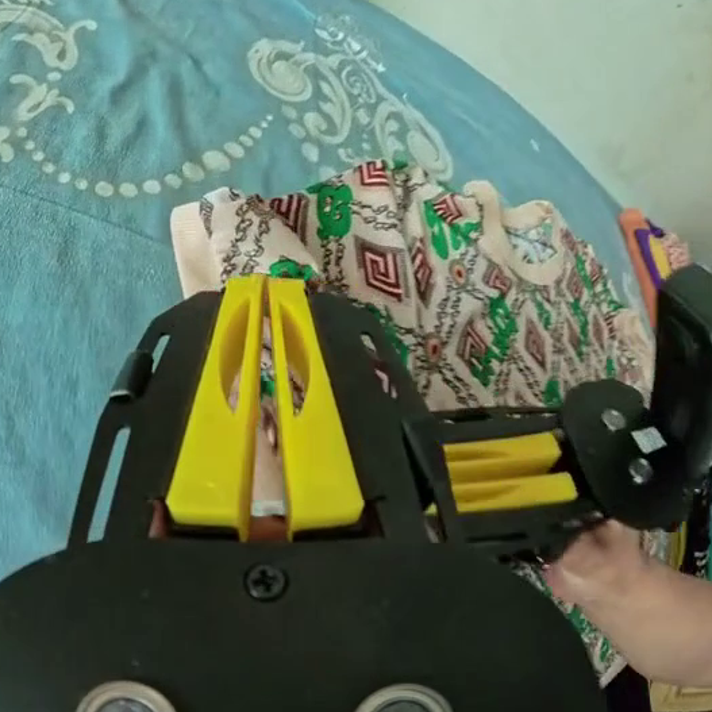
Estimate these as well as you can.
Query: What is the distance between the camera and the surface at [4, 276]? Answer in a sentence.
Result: The estimated depth of the surface at [4, 276] from the camera is 153 mm.
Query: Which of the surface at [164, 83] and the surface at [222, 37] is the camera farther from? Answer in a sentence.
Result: Of the pair the surface at [164, 83] and the surface at [222, 37], the one farther out is the surface at [222, 37].
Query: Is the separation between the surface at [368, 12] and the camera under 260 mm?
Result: no
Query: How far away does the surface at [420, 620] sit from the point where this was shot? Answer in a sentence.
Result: Relative to the camera, the surface at [420, 620] sits at a depth of 51 mm.
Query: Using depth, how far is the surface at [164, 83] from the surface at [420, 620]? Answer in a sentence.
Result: In the real scene, the surface at [164, 83] and the surface at [420, 620] are separated by 373 mm, point to point.
